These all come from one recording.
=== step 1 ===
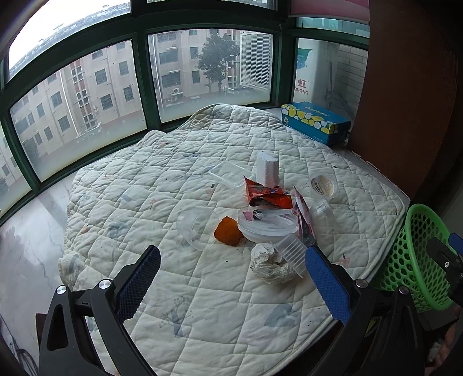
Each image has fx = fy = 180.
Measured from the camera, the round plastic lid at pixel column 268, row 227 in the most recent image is 24.8 centimeters away.
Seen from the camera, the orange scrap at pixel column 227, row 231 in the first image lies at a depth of 28.1 centimeters.
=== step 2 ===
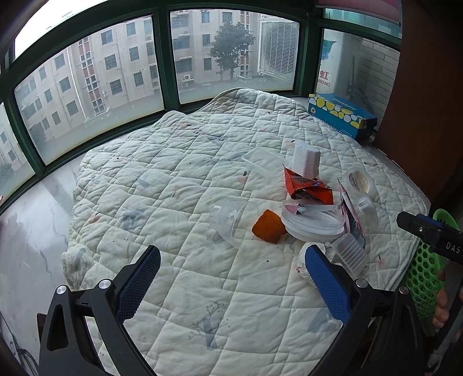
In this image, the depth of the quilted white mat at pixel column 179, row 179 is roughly 34.0 centimeters.
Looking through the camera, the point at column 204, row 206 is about 29.6 centimeters away.
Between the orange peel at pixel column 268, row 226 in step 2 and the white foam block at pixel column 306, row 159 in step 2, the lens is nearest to the orange peel.
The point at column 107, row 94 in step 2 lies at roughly 41.7 centimeters from the camera.
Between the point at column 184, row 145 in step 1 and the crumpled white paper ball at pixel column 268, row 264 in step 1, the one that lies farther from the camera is the point at column 184, row 145 in step 1.
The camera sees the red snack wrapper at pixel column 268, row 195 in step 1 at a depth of 31.2 centimeters.
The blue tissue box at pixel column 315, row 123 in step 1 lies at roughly 49.3 centimeters from the camera.
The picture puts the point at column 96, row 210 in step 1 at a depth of 33.9 centimeters.
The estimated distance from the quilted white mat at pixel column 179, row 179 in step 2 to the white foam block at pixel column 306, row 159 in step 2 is 24.3 centimeters.
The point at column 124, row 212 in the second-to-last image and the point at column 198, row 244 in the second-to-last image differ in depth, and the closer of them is the point at column 198, row 244 in the second-to-last image.
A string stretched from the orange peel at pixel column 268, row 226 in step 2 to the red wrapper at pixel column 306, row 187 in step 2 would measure 9.2 centimeters.
